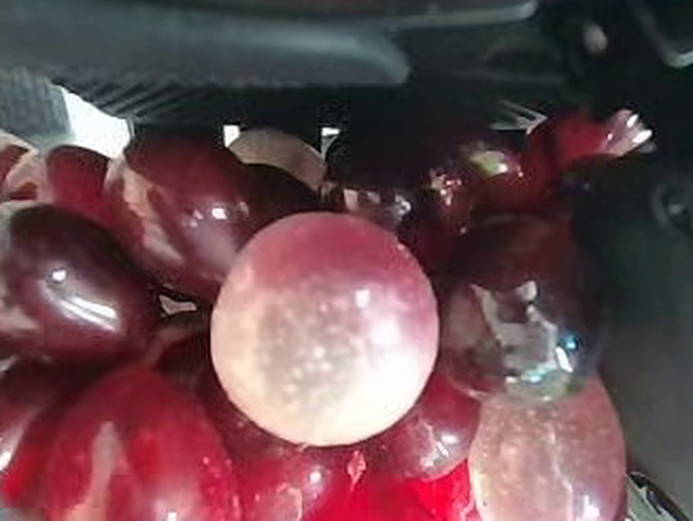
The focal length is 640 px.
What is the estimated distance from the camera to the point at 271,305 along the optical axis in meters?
0.066

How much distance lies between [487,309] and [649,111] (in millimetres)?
24

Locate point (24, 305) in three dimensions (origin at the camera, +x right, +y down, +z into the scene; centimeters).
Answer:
(-3.6, 0.5, 7.1)

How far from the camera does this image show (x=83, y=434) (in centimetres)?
6.5

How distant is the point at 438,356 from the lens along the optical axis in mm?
75

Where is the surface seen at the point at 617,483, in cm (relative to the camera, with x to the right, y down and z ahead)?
(3.5, 2.8, 8.1)

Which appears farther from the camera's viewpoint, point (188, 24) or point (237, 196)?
point (237, 196)

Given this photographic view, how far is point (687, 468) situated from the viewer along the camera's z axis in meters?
0.072

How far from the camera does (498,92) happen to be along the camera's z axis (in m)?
0.076

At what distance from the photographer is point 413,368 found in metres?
0.069

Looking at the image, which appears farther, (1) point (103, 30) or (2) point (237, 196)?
(2) point (237, 196)

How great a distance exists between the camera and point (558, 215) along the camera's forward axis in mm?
78

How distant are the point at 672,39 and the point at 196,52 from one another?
0.041m

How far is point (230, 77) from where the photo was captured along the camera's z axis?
6.4 cm

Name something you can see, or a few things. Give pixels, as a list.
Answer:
- grapes [319,324]
